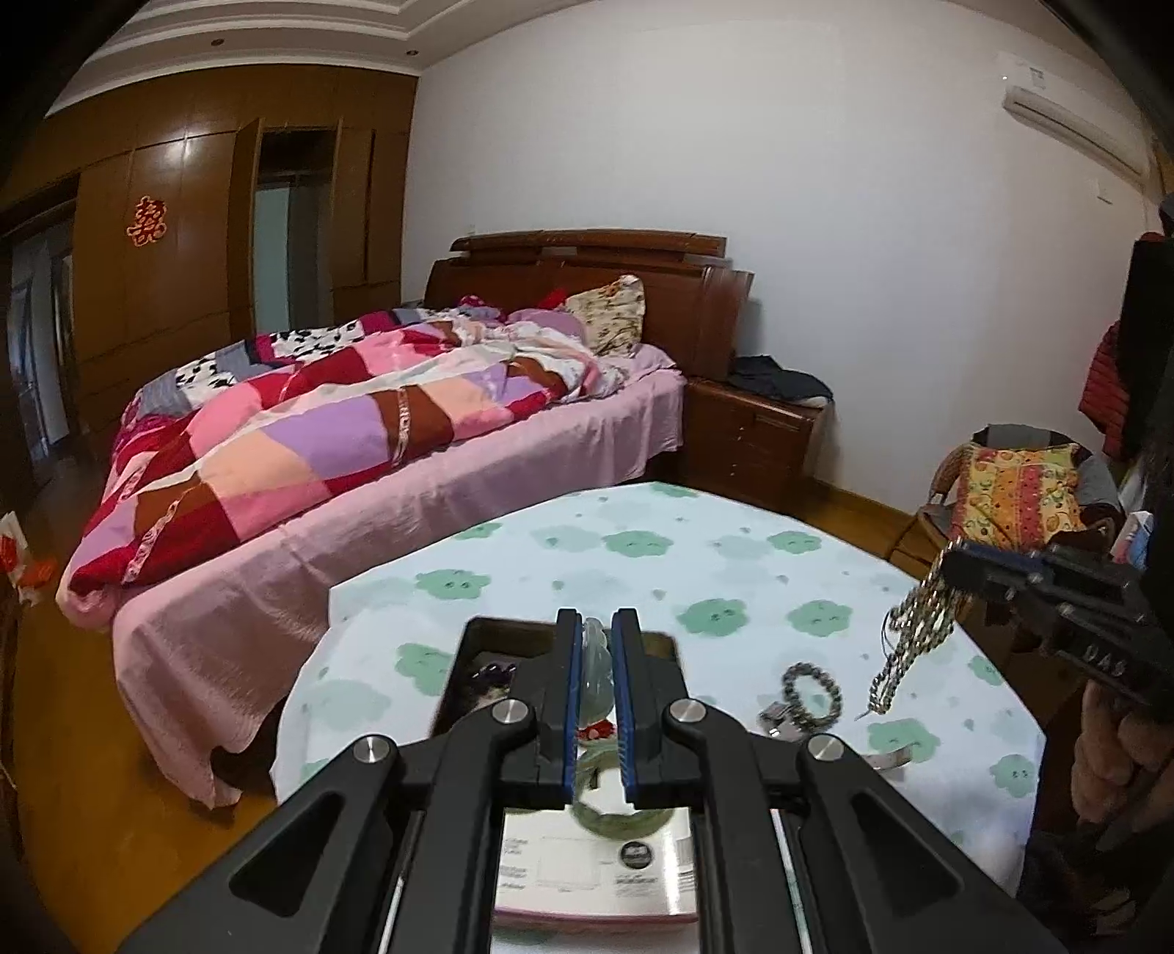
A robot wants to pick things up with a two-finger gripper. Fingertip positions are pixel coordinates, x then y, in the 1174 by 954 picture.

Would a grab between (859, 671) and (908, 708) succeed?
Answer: Yes

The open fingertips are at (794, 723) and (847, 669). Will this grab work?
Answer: No

